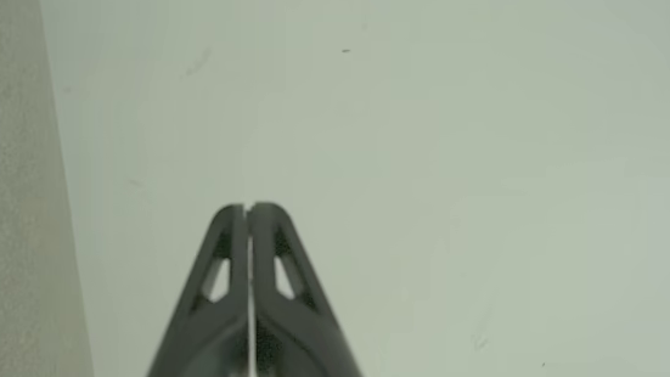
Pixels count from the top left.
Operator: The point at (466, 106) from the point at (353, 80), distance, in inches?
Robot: approx. 4.4 inches
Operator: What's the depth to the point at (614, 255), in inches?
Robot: approx. 26.8 inches
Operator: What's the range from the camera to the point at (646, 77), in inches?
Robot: approx. 22.6 inches
